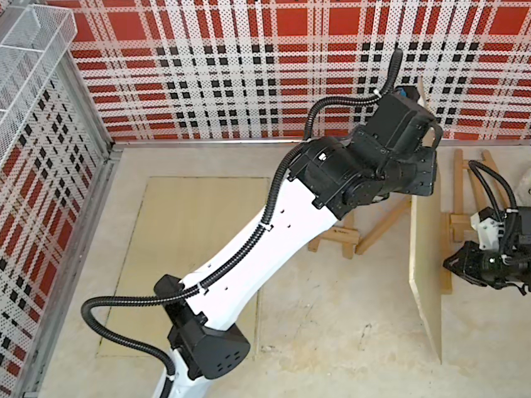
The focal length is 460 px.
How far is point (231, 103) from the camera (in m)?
1.193
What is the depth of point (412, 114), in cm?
50.6
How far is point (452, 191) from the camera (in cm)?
113.4
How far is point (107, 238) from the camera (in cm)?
104.4
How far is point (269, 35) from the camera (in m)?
1.042
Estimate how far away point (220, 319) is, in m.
0.489
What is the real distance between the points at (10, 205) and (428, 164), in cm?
77.8
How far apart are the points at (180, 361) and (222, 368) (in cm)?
6.5
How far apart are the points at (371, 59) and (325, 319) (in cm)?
61.0
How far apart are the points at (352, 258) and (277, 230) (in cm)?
55.1
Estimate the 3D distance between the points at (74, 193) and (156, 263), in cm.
32.7
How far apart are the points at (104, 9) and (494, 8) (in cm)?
83.1
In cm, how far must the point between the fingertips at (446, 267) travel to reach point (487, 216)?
13.9
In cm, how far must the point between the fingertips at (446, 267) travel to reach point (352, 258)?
19.8
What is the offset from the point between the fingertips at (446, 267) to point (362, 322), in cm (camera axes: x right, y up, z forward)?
-17.5, -10.7, -2.3
